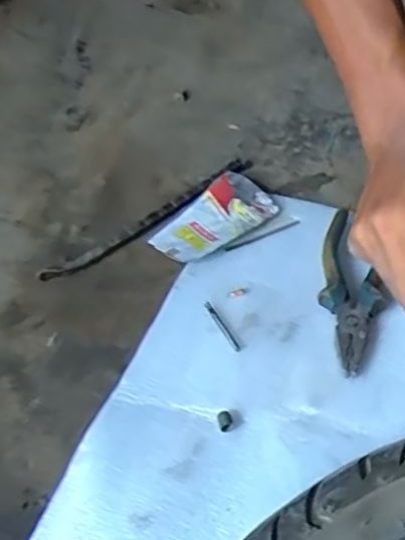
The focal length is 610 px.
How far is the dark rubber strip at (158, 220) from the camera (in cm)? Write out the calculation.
Opposite edges: (44, 281), (251, 162)
True size ≈ 21.7 cm
Apparent size = √((251 - 44)² + (281 - 162)²) = 239 px
Distance = focal length × true size / apparent size = 610 × 21.7 / 239 = 55.4 cm
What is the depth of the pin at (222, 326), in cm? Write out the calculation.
Opposite edges: (205, 302), (239, 351)
True size ≈ 4.6 cm
Apparent size = √((239 - 205)² + (351 - 302)²) = 60 px
Distance = focal length × true size / apparent size = 610 × 4.6 / 60 = 46.8 cm
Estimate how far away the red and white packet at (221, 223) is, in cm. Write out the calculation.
Opposite edges: (174, 260), (257, 185)
True size ≈ 10.0 cm
Apparent size = √((257 - 174)² + (260 - 185)²) = 112 px
Distance = focal length × true size / apparent size = 610 × 10.0 / 112 = 54.5 cm
